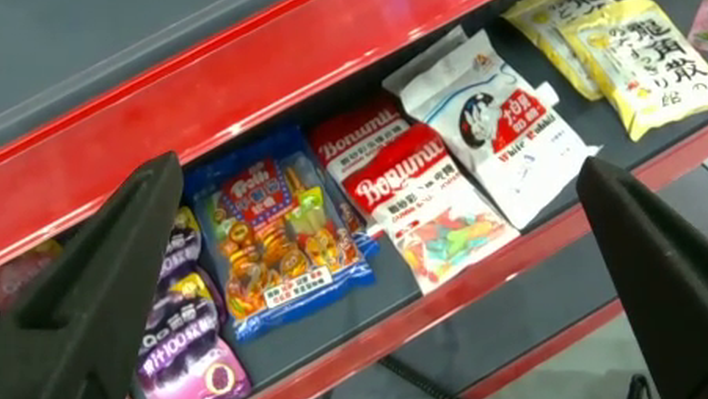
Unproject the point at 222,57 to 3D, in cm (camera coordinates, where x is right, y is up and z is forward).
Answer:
(-5.3, 5.7, 20.4)

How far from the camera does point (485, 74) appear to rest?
2.031 ft

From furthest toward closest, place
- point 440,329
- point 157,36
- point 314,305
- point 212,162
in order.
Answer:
1. point 440,329
2. point 212,162
3. point 314,305
4. point 157,36

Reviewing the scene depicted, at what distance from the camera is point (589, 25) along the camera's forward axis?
2.147ft

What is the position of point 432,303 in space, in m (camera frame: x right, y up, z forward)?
(0.086, -0.116, 0.564)

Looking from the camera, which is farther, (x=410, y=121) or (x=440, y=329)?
(x=440, y=329)

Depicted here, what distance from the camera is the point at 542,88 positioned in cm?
61.4

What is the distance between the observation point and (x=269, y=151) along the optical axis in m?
0.639

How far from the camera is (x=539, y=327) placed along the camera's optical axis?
0.899 metres

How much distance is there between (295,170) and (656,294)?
21.47 inches

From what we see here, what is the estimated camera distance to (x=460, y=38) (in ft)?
2.225

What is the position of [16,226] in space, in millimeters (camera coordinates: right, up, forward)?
(-138, -11, 205)

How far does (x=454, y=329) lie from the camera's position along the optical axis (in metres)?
0.919

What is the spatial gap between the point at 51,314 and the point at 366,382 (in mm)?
876

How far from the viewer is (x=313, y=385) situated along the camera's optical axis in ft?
1.822

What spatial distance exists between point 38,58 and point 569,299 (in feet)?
2.947

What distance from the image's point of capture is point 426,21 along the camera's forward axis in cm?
22.2

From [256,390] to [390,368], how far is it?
40.9 cm

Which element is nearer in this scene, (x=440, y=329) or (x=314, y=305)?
(x=314, y=305)

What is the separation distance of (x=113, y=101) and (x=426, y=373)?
2.637 feet

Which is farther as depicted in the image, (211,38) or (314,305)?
(314,305)

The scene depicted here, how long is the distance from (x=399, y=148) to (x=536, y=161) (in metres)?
0.154

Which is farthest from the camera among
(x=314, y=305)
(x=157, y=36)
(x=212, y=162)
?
(x=212, y=162)
